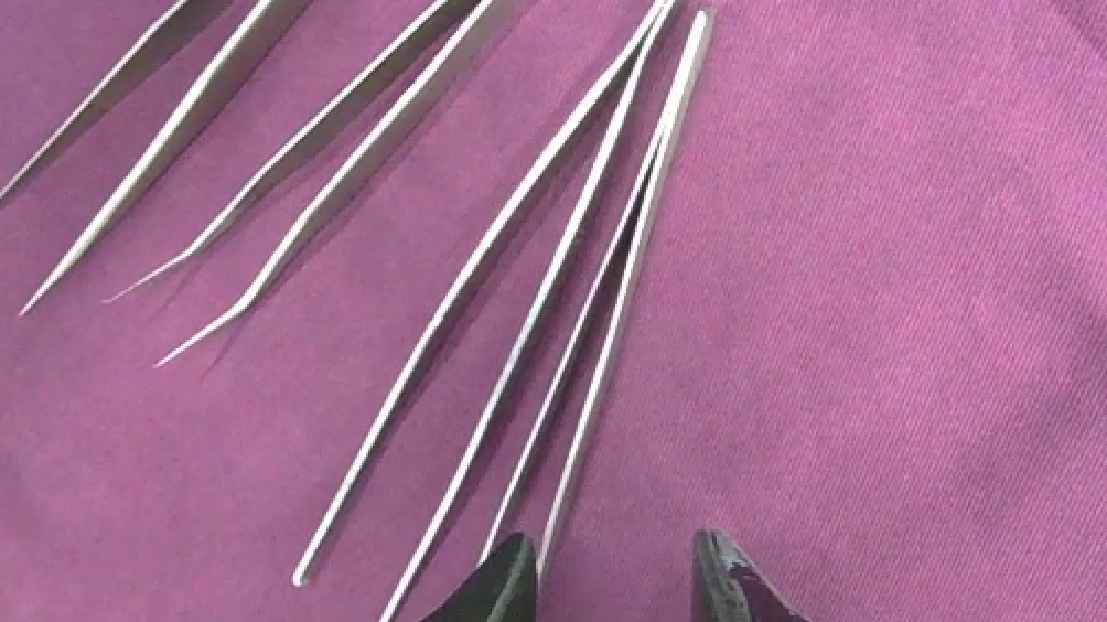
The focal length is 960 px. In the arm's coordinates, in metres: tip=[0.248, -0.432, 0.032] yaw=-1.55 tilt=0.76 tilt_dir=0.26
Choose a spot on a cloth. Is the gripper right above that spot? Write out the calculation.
Cloth: pixel (1075, 367)
Spot straight below the gripper: (627, 540)
Offset right in the picture: about 0.069 m
Offset up in the picture: about 0.030 m
Picture right, in the arm's axes = (cos(yaw), sin(yaw)) = (cos(-1.55), sin(-1.55)) = (0.021, -1.000)
Picture up, in the arm's axes = (-sin(yaw), cos(yaw)) = (1.000, 0.021)
Move = offset right * picture right + offset up * picture up = 0.069 * (0.021, -1.000) + 0.030 * (1.000, 0.021) = (0.031, -0.068) m
Goal = tip + move = (0.248, -0.432) + (0.031, -0.068) = (0.279, -0.500) m
Distance to move = sqrt(0.031^2 + (-0.068)^2) = 0.075 m
Lined up (within 0.02 m)? 0.075 >= 0.02, so no
